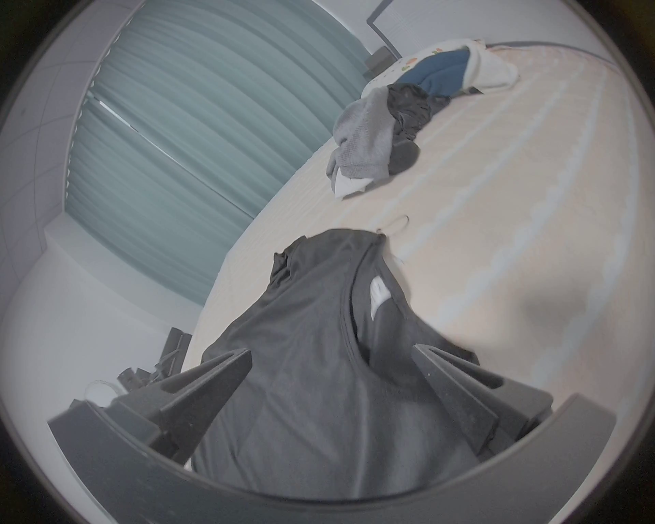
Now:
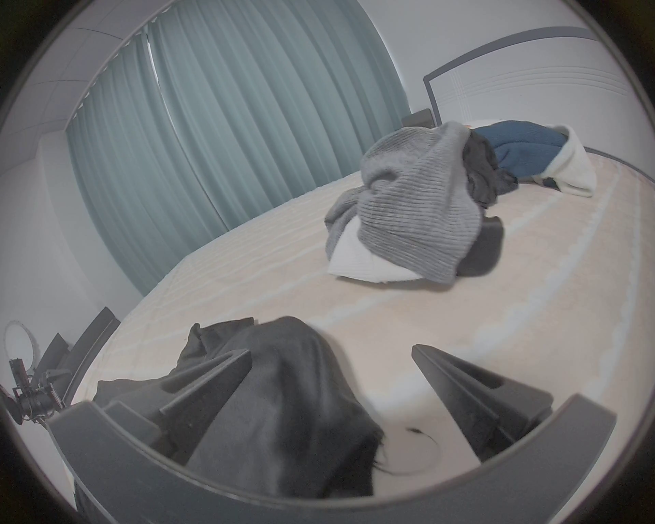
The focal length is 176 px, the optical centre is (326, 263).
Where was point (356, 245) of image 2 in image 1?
[343, 178]
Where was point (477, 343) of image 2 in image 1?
[400, 195]
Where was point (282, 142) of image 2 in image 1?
[268, 126]
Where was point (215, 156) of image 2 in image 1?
[215, 163]
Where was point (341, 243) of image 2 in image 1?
[337, 181]
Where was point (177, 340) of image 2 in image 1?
[263, 277]
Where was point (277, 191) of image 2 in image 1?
[280, 169]
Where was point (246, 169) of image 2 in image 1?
[247, 161]
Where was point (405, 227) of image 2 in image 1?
[355, 161]
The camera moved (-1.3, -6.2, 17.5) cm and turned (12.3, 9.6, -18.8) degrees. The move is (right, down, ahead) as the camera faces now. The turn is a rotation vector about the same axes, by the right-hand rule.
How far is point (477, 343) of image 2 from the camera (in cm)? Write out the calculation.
In image 1: (400, 195)
Lens distortion: too large to triangulate
Depth by eye ≈ 8.3 cm
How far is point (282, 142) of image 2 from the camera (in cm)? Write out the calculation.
In image 1: (268, 126)
Lens distortion: too large to triangulate
Depth by eye ≈ 107.1 cm
